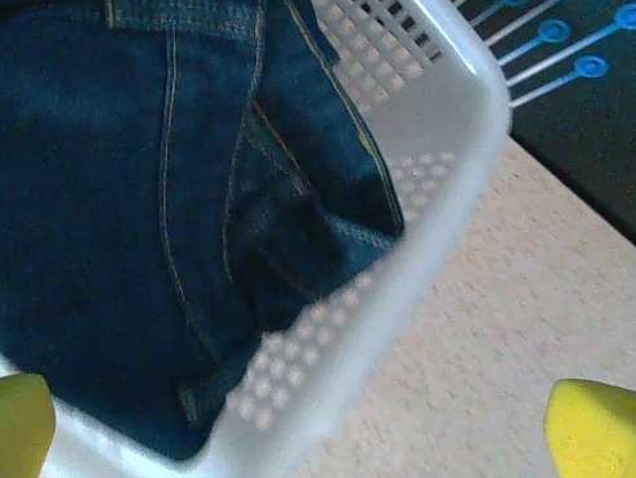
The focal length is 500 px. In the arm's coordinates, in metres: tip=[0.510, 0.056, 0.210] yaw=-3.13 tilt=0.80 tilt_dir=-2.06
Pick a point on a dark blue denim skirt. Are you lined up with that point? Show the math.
Dark blue denim skirt: at (137, 172)
Going straight down, the gripper lands at: (171, 364)
Offset right in the image ≈ -0.018 m
Offset up in the image ≈ 0.071 m
Image right, in the arm's axes = (cos(yaw), sin(yaw)) = (cos(-3.13), sin(-3.13)) = (-1.000, -0.012)
Image up, in the arm's axes = (-sin(yaw), cos(yaw)) = (0.012, -1.000)
Move = offset right · image right + offset up · image up = -0.018 · (-1.000, -0.012) + 0.071 · (0.012, -1.000) = (0.019, -0.071) m
Goal = tip + move = (0.510, 0.056) + (0.019, -0.071) = (0.529, -0.015) m
Length of the move = √(0.019² + (-0.071)²) = 0.073 m
Lined up (within 0.02 m)? 0.073 ≥ 0.02, so no
